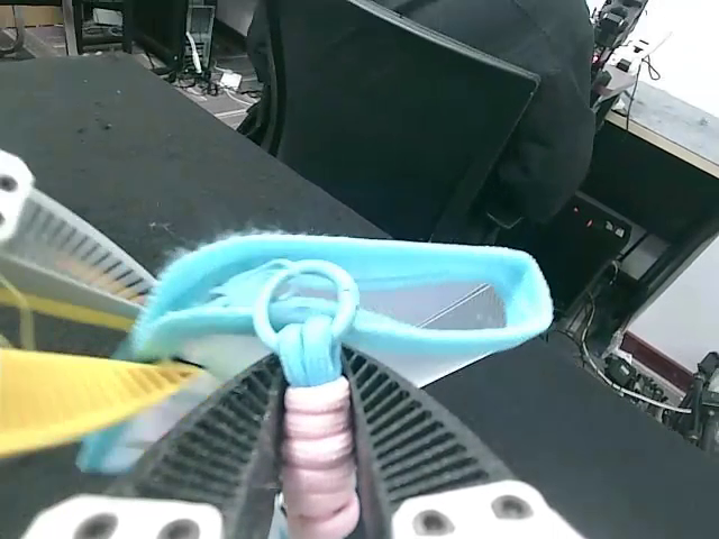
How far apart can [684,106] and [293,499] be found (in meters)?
1.905

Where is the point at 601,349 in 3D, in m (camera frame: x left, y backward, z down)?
(-0.839, -1.728, 0.292)

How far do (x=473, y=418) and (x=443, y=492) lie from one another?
336mm

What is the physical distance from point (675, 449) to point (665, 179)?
4.214 ft

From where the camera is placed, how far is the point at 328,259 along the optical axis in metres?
0.153

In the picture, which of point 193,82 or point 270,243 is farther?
point 193,82

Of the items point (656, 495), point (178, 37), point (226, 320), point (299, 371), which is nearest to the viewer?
point (299, 371)

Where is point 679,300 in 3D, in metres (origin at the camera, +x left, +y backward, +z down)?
(-1.050, -1.647, 0.119)

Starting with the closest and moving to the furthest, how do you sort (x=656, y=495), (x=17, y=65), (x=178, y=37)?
(x=656, y=495) < (x=17, y=65) < (x=178, y=37)

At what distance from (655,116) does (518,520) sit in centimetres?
168.3

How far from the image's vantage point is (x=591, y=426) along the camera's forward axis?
0.430 m

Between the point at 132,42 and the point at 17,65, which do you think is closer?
the point at 17,65

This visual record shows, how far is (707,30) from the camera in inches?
57.48

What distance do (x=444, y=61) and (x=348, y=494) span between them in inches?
24.47

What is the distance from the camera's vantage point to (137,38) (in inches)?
89.81

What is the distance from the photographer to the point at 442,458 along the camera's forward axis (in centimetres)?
9.2

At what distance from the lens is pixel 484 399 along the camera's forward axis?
41.7cm

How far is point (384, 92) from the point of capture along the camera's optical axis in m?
0.715

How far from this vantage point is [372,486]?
9.1 centimetres

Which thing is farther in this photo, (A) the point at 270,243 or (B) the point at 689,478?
(B) the point at 689,478

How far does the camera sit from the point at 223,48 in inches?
100.83

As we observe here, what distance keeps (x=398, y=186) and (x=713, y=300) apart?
1323 mm

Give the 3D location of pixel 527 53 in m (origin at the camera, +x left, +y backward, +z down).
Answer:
(-0.227, -0.667, -0.274)
